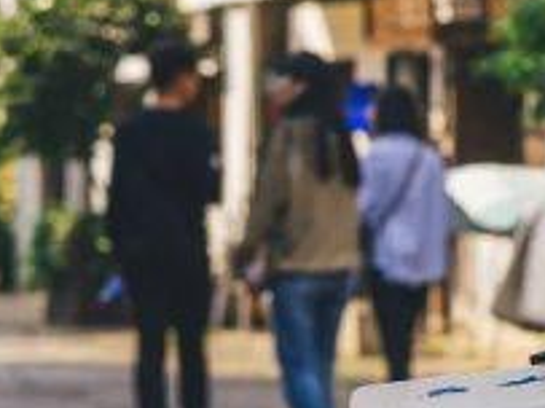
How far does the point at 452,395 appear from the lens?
108 inches

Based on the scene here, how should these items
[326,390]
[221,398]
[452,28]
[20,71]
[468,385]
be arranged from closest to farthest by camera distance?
[468,385]
[326,390]
[221,398]
[452,28]
[20,71]

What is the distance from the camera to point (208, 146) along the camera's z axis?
1153cm

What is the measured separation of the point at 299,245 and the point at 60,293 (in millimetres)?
13004

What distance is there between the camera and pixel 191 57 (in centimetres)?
1156

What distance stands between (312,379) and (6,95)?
12963 millimetres

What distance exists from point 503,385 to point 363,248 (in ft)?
31.8

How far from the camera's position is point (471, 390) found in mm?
2753

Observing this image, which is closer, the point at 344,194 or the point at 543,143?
the point at 344,194

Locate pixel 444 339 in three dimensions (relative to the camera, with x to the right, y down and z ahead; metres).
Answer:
(1.20, 0.95, 20.38)

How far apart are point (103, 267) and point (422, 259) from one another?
36.1ft

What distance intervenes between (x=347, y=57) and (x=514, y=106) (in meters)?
2.42

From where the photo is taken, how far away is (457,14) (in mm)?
18451

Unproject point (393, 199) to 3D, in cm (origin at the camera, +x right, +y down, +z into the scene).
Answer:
(51, -2, 1242)

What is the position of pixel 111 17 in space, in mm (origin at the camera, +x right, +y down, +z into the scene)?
(-1295, -1500, 23485)

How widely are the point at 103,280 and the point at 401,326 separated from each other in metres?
10.9

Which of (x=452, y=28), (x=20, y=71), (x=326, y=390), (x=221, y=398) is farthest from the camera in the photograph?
(x=20, y=71)

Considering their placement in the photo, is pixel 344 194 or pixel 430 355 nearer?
pixel 344 194

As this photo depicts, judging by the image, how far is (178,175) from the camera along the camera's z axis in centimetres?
1150

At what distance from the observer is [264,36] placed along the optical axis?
2404cm

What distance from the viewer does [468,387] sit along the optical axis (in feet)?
9.03

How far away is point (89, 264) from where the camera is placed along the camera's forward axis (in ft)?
76.2

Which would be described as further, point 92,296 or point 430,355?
point 92,296
